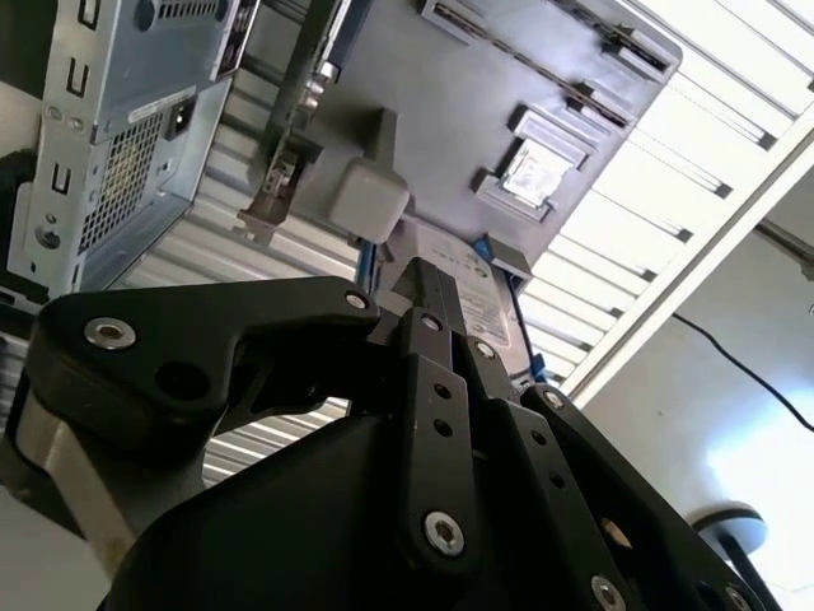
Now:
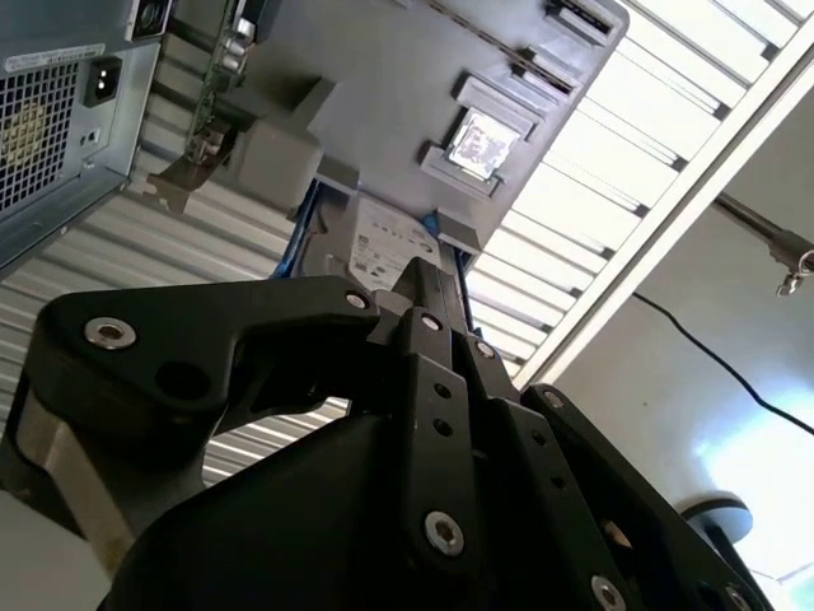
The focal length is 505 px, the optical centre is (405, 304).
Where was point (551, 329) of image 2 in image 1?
[591, 347]
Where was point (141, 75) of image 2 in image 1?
[212, 107]
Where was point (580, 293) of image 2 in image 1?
[621, 313]
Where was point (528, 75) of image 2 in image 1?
[585, 110]
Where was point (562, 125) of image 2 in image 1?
[613, 155]
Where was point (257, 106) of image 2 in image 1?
[323, 137]
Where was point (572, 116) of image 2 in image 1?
[623, 146]
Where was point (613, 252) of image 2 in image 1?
[655, 275]
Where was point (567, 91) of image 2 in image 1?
[622, 124]
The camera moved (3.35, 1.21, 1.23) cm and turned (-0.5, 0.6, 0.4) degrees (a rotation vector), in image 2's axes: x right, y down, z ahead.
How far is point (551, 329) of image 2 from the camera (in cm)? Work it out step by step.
In image 1: (591, 347)
Lens distortion: small
Without the rotation = (591, 347) rotated by (0.5, -0.6, -0.4) degrees = (585, 341)
Disparity in x = 585 - 551 = 34 px
Pixels from centre = 585 - 405 = 180 px
Depth = (focal length × move right - pixels from centre × move ahead) / disparity = (505 × 3.35 - 180 × 1.23) / 34 = (1691.75 - 221.4) / 34 = 1470.35 / 34 = 43.2 cm
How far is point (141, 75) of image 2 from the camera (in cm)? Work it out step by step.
In image 1: (212, 107)
Lens distortion: small
Without the rotation = (212, 107) rotated by (0.5, -0.6, -0.4) degrees = (204, 102)
Disparity in x = 204 - 141 = 63 px
Pixels from centre = 204 - 405 = -201 px
Depth = (focal length × move right - pixels from centre × move ahead) / disparity = (505 × 3.35 - (-201) × 1.23) / 63 = (1691.75 - (-247.23)) / 63 = 1938.98 / 63 = 30.8 cm
